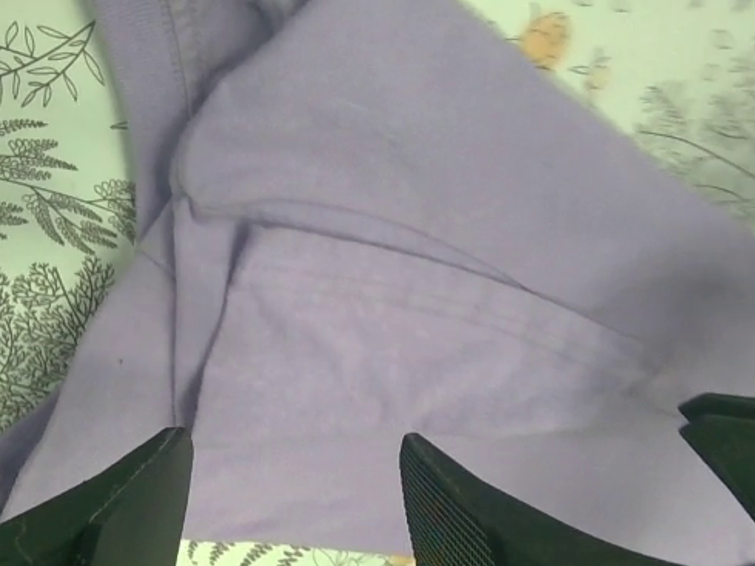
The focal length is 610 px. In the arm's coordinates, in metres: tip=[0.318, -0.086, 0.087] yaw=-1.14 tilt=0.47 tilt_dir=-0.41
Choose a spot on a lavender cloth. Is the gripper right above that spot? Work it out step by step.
Lavender cloth: at (406, 241)
Going straight down, the gripper lands at: (216, 311)
Error right in the image ≈ 0.076 m
Error up in the image ≈ 0.014 m
Image right, in the arm's axes = (cos(yaw), sin(yaw)) = (cos(-1.14), sin(-1.14)) = (0.418, -0.909)
Image up, in the arm's axes = (-sin(yaw), cos(yaw)) = (0.909, 0.418)
Move = error right · image right + error up · image up = 0.076 · (0.418, -0.909) + 0.014 · (0.909, 0.418) = (0.044, -0.063) m
New position = tip + move = (0.318, -0.086) + (0.044, -0.063) = (0.362, -0.149) m
Distance to move = √(0.044² + (-0.063)²) = 0.077 m
Lined up (within 0.02 m)? 0.077 ≥ 0.02, so no
